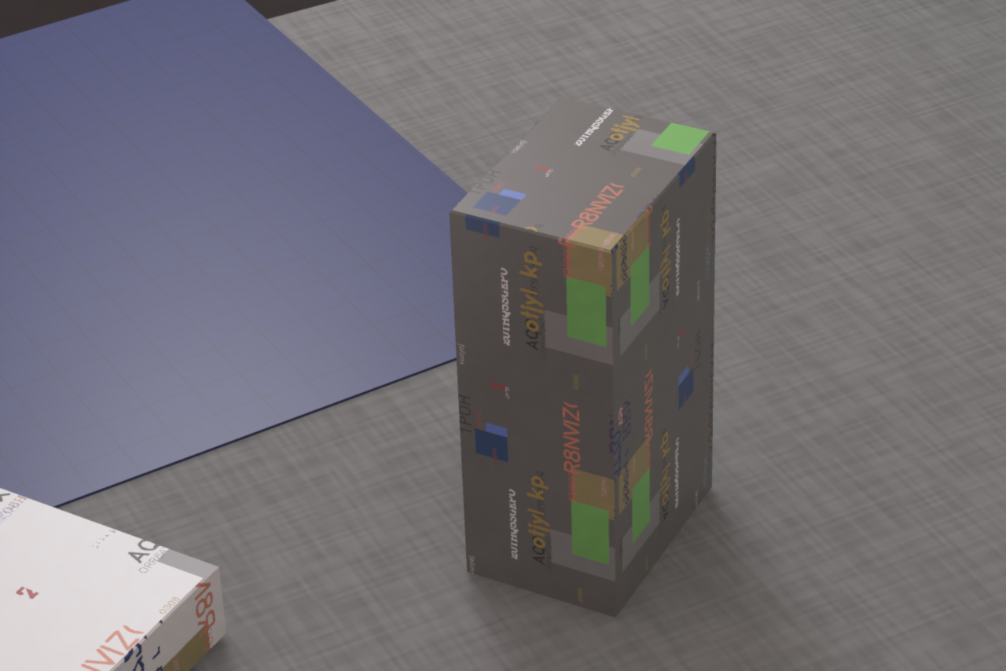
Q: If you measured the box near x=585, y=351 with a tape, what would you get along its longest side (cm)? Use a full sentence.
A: A ruler laid along the box near x=585, y=351 would read about 18.6 cm.
